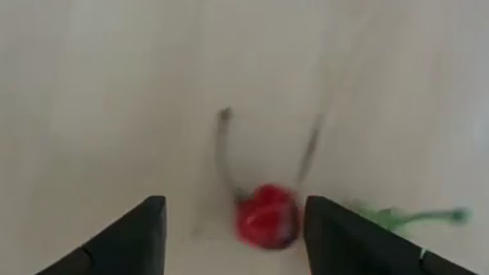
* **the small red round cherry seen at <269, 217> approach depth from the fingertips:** 3.7 cm.
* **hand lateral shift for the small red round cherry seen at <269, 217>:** Right: 1.9 cm.
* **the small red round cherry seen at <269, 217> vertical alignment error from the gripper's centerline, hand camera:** Down: 2.1 cm.
